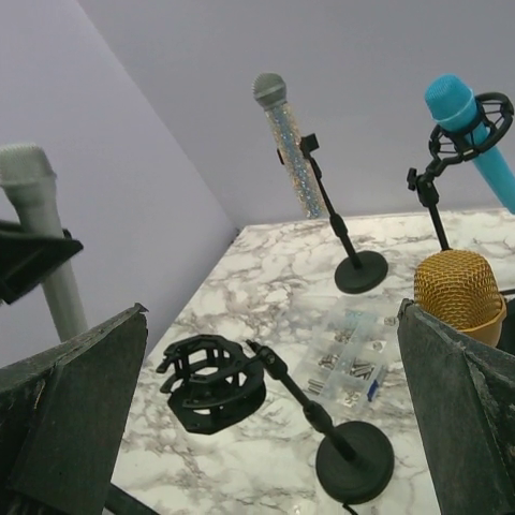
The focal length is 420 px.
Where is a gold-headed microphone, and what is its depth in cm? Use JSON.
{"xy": [455, 287], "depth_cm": 21.4}
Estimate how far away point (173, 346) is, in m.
0.401
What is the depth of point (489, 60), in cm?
65.0
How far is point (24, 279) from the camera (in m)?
0.394
